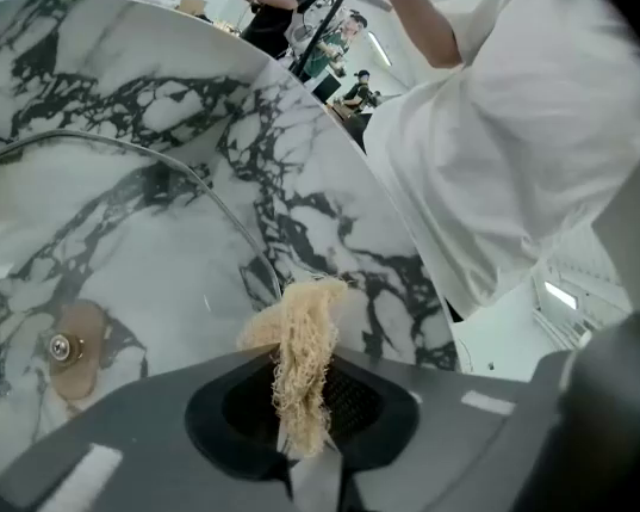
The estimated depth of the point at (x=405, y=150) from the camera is 204 millimeters.
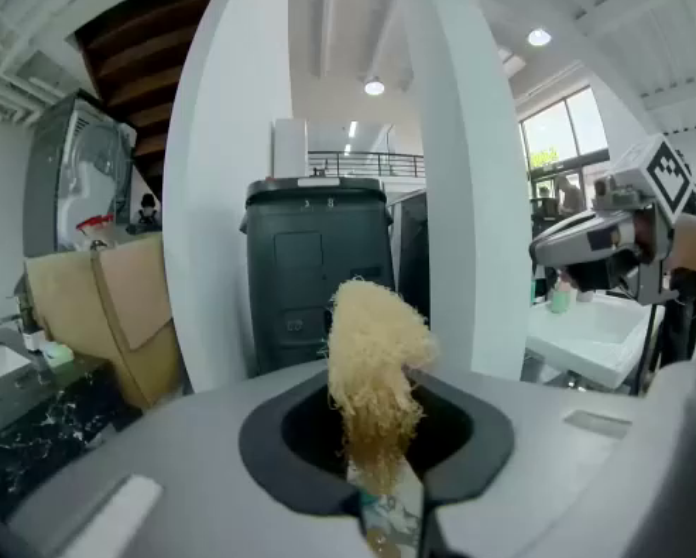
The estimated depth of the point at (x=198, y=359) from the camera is 646 millimeters.
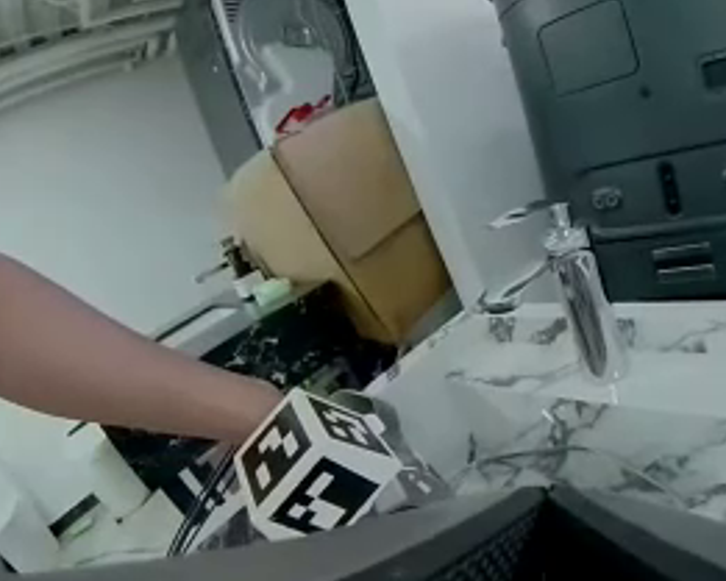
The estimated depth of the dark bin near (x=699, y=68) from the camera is 411 millimeters.
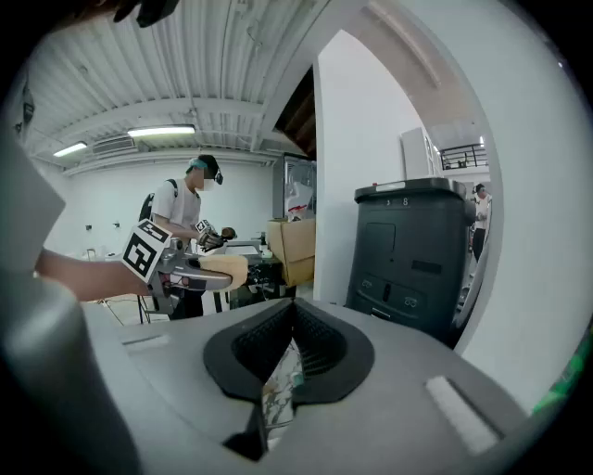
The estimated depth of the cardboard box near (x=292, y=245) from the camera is 922 millimeters.
